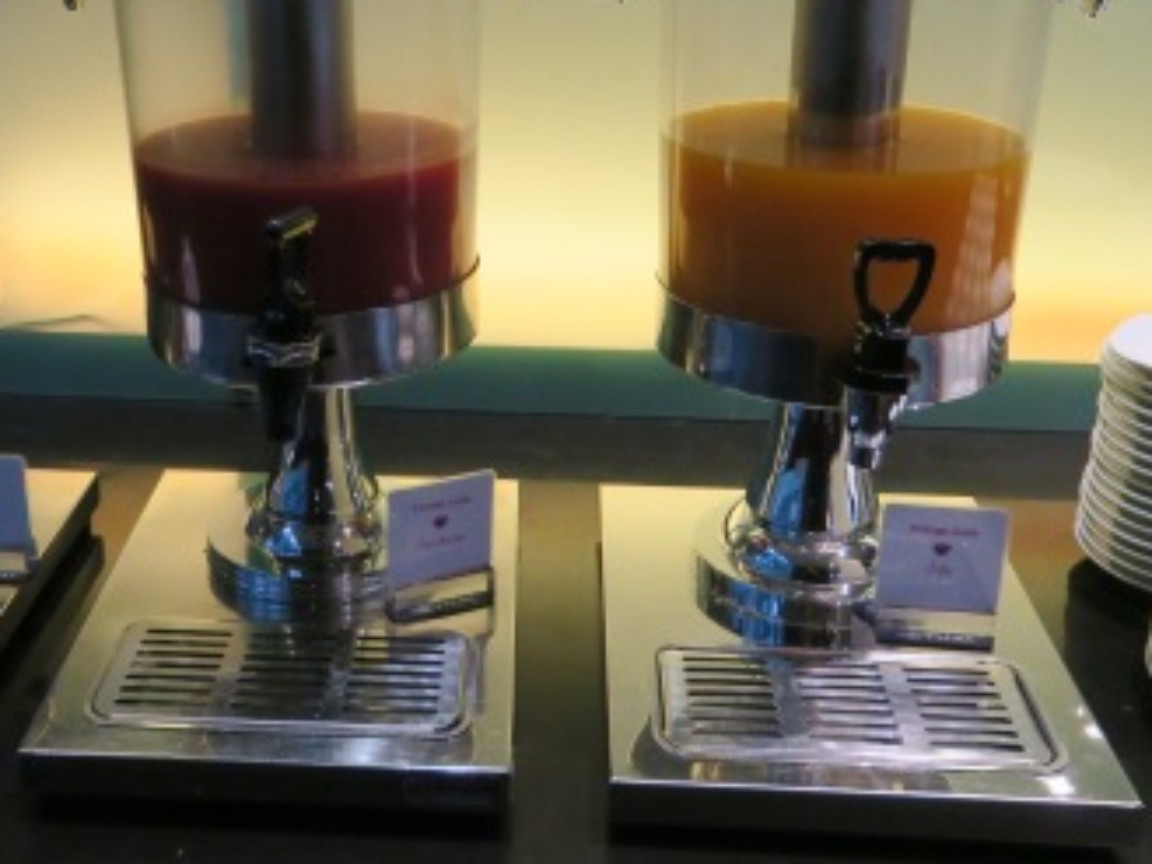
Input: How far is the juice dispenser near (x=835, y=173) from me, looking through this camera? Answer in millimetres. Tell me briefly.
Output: Depth: 992 mm.
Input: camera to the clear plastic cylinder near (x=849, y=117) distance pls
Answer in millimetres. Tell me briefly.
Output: About 1020 mm from the camera.
